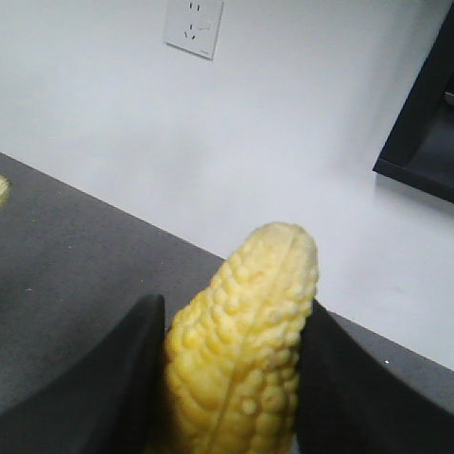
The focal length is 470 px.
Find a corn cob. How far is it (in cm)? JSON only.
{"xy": [230, 382], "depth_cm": 9.7}
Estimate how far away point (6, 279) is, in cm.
74.6
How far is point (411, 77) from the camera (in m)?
0.646
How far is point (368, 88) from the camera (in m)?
0.674
